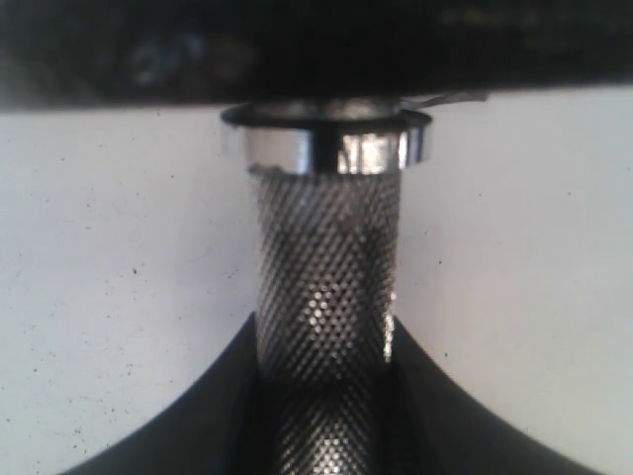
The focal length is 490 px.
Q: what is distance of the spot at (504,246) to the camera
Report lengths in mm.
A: Somewhere near 181mm.
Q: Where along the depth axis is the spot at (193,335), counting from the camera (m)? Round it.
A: Looks like 0.18m.
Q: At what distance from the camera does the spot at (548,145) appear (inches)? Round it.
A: Close to 7in.
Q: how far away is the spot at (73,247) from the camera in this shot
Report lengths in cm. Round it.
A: 18cm.
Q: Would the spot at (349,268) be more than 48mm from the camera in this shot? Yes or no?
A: Yes
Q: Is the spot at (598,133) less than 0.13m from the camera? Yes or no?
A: No
